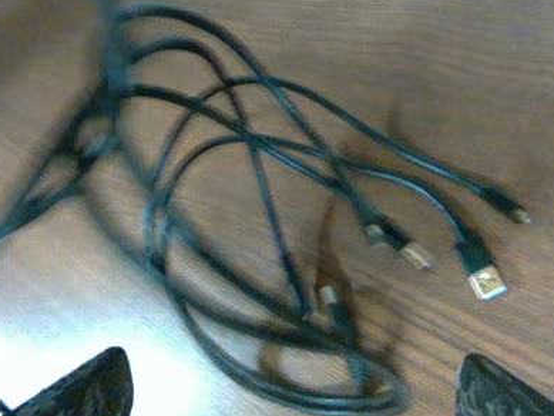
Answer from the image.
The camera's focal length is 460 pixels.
Operator: What depth does the camera see the spot at (x=83, y=84) at?
Robot: 52.5 cm
Operator: Range to the spot at (x=534, y=9)?
Robot: 27.4 cm
Operator: How far is it from the spot at (x=318, y=245) over to the spot at (x=509, y=393)?
Robot: 22.3 cm
Operator: Roughly how far is the spot at (x=534, y=9) from the spot at (x=144, y=262) in the actual scene?
Robot: 32.6 cm
Operator: How far off is the spot at (x=507, y=73) from whoever took this picture?
Robot: 26.9 cm
Operator: Tell me the distance between the camera and the spot at (x=437, y=133).
Robot: 28.0 cm
Operator: Find the difference in distance from the camera, the spot at (x=144, y=262) versus the spot at (x=318, y=245).
Robot: 7.7 cm
Operator: distance from camera to the spot at (x=509, y=393)?
Robot: 7.3 cm
